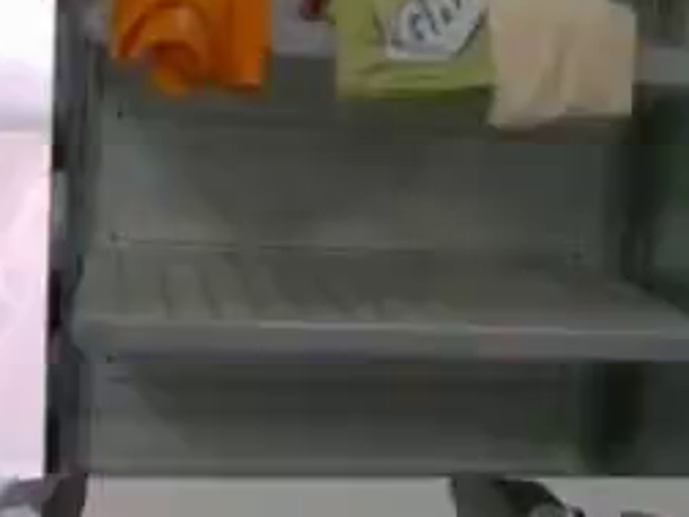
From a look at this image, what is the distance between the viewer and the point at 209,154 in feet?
4.712

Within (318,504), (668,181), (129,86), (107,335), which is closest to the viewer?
(318,504)

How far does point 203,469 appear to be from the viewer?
151.5 cm

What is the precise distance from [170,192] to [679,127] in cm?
80.5

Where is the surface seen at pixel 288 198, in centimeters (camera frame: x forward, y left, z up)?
(148.6, 9.8, 9.8)

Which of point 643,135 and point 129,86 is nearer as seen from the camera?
point 129,86

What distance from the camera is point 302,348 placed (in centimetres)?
114.1

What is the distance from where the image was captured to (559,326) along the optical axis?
1.249m

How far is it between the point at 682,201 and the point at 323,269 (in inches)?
22.28

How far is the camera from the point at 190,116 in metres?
1.415

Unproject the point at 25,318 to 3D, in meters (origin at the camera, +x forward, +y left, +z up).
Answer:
(1.616, 0.595, -0.112)

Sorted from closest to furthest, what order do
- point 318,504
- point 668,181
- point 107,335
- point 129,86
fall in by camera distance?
point 318,504
point 107,335
point 129,86
point 668,181

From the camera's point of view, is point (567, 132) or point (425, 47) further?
point (567, 132)

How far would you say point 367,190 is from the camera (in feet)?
4.978

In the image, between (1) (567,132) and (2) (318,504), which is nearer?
(2) (318,504)

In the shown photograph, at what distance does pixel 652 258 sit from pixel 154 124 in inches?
32.82

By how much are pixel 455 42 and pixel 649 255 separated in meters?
0.631

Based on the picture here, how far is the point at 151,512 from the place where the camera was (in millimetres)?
519

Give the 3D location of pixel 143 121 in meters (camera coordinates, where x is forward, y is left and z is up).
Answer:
(1.400, 0.321, 0.216)

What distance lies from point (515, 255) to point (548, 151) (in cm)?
18.3

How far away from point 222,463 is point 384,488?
976 mm

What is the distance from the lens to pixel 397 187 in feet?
5.015

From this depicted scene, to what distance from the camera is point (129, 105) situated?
138.8 cm
